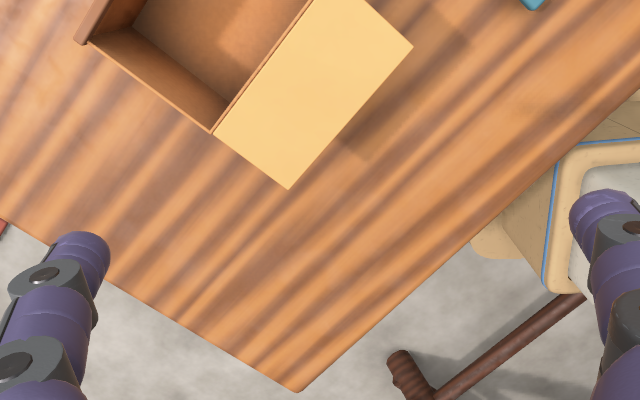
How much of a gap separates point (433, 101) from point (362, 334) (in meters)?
0.309

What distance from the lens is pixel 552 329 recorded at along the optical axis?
1.645 m

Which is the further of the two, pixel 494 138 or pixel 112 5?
pixel 494 138

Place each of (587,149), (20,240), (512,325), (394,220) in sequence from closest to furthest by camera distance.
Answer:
(394,220), (587,149), (20,240), (512,325)

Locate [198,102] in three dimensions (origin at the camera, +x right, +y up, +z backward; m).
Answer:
(-0.108, 0.086, -0.413)

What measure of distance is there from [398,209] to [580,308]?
139.7 cm

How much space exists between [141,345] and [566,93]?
5.339ft

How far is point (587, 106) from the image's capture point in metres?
0.476

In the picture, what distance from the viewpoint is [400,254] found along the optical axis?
1.807 ft

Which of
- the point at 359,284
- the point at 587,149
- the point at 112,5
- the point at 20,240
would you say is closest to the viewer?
the point at 112,5

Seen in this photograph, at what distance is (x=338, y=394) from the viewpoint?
1.779 m

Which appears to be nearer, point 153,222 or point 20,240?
point 153,222

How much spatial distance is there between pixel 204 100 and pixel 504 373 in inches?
66.74

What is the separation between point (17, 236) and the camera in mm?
1487

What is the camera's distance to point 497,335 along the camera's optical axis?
1.656 metres

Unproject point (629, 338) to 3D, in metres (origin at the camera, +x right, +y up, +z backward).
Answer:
(0.051, -0.023, -0.077)

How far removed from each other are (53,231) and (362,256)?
35.9cm

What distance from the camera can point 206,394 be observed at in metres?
1.779

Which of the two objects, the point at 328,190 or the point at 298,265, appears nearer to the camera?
the point at 328,190

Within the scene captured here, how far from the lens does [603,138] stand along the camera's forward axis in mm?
896

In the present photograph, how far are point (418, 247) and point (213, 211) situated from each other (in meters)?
0.241

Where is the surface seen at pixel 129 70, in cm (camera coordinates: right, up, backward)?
(-14.9, 10.1, -36.4)

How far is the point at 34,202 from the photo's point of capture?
0.522 meters
